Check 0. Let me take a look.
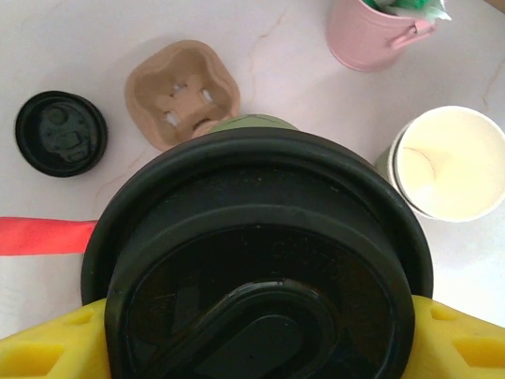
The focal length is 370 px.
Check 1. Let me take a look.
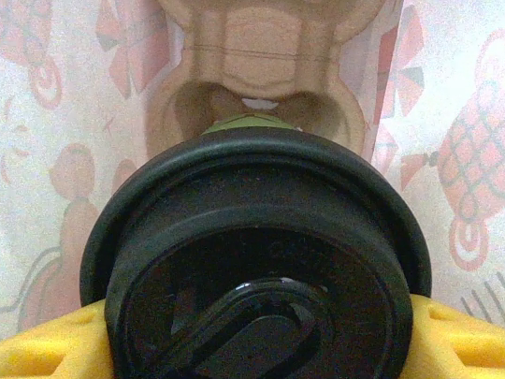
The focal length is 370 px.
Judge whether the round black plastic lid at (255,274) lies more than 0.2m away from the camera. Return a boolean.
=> false
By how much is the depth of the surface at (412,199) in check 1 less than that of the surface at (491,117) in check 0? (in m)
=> 0.263m
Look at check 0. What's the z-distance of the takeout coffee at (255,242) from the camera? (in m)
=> 0.072m
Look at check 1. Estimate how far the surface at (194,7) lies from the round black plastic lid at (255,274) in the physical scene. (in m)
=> 0.143m
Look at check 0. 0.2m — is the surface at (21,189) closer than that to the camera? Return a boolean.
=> false
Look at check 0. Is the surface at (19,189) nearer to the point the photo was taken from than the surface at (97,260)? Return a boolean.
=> false
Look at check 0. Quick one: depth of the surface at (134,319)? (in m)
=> 0.078m
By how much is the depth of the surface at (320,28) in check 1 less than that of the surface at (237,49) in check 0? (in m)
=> 0.254m
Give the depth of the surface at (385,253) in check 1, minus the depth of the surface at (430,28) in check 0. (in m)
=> -0.248m
